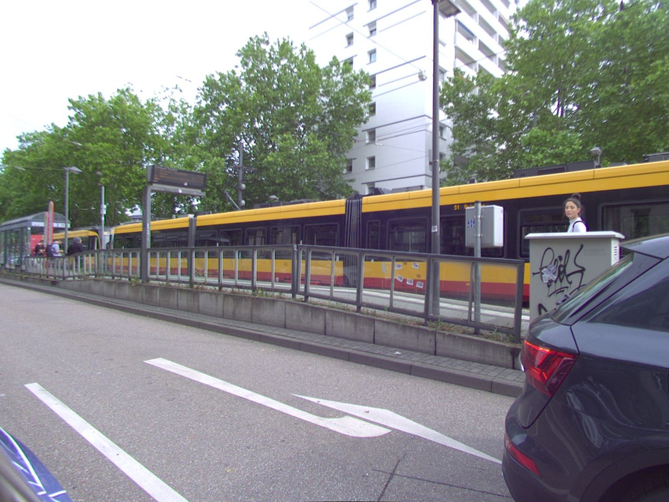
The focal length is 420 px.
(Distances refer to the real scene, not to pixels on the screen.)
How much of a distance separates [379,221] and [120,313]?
7681 mm

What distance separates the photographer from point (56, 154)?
4958cm

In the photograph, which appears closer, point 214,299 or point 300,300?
point 300,300

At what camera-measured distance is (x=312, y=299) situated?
743 cm

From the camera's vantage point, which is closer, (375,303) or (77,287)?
(375,303)

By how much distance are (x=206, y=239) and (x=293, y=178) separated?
575 inches

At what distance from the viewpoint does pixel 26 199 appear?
58.3m

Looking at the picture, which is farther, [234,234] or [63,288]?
[234,234]

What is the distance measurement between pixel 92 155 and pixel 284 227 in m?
30.4

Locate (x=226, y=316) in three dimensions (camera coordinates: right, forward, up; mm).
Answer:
(-2189, 8628, -1299)

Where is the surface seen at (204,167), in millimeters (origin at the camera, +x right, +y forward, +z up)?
(-11095, 36263, 6900)

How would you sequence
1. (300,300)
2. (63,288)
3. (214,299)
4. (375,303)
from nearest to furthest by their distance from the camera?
(375,303) → (300,300) → (214,299) → (63,288)

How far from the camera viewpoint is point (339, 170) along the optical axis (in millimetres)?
38645

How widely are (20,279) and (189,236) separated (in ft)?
26.6

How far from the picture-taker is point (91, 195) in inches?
1806

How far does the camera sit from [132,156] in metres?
41.4

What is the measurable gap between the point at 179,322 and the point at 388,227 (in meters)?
6.82

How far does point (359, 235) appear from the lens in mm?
14061

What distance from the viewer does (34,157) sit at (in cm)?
4990

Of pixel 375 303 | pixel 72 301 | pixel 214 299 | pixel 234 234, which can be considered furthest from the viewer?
pixel 234 234

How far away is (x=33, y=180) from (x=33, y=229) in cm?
3363

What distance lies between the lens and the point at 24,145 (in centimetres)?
5212

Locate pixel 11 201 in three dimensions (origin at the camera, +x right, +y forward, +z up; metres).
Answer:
(-45.92, 61.63, 6.88)
